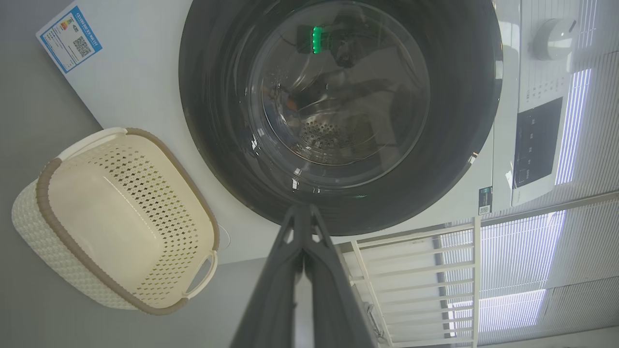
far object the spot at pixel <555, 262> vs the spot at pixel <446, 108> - the spot at pixel <555, 262>
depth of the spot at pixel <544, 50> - 32.5 cm
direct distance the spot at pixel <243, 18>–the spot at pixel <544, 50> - 44.0 cm
